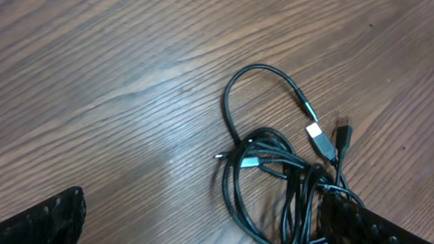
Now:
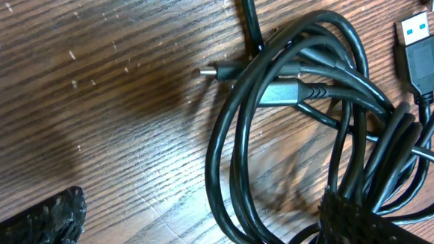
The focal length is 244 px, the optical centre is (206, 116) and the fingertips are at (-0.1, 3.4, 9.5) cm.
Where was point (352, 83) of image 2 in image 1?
[283, 154]
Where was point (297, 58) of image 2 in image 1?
[255, 146]
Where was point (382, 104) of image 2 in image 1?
[303, 164]
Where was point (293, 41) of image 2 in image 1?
[252, 140]
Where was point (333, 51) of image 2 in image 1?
[272, 143]
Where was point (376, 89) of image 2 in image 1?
[298, 157]
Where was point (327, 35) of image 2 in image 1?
[268, 136]
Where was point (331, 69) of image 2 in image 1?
[272, 150]
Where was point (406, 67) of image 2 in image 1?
[317, 147]
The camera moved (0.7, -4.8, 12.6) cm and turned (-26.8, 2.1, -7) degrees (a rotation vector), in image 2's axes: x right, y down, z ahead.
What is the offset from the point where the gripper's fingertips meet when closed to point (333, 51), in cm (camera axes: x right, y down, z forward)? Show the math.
Same point in image 1: (272, 143)
Lens distortion: small
Without the rotation = (272, 143) rotated by (26.8, -2.1, 7) degrees = (269, 33)
Disparity in x = 269 - 333 = -64 px
Pixels from centre = 269 - 206 = 63 px
Depth = (focal length · move right - pixels from centre · move ahead) / disparity = (244 · 0.7 - 63 · 12.6) / (-64) = (170.8 - 793.8) / (-64) = -623 / (-64) = 9.7 cm
Right of the camera = (x - centre x) · depth / focal length = (333 - 206) · 9.7 / 244 = 5.0 cm
Down from the camera = (y - centre y) · depth / focal length = (51 - 116) · 9.7 / 244 = -2.6 cm
Offset = (right, down, depth) - fingertips = (5.0, -2.6, 9.7) - (-0.1, 3.4, 9.5) = (5.1, -6.0, 0.2) cm
Would the fingertips close on that exact spot? no
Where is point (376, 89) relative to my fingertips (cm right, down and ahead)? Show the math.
Same point in image 1: (298, 157)
Lens distortion: small
Without the rotation = (298, 157) rotated by (26.8, -2.1, 7) degrees = (291, 52)
Disparity in x = 291 - 376 = -85 px
Pixels from centre = 291 - 206 = 85 px
Depth = (focal length · move right - pixels from centre · move ahead) / disparity = (244 · 0.7 - 85 · 12.6) / (-85) = (170.8 - 1071) / (-85) = -900.2 / (-85) = 10.6 cm
Right of the camera = (x - centre x) · depth / focal length = (376 - 206) · 10.6 / 244 = 7.4 cm
Down from the camera = (y - centre y) · depth / focal length = (89 - 116) · 10.6 / 244 = -1.2 cm
Offset = (right, down, depth) - fingertips = (7.4, -1.2, 10.6) - (-0.1, 3.4, 9.5) = (7.5, -4.6, 1.1) cm
Would the fingertips close on that exact spot? no
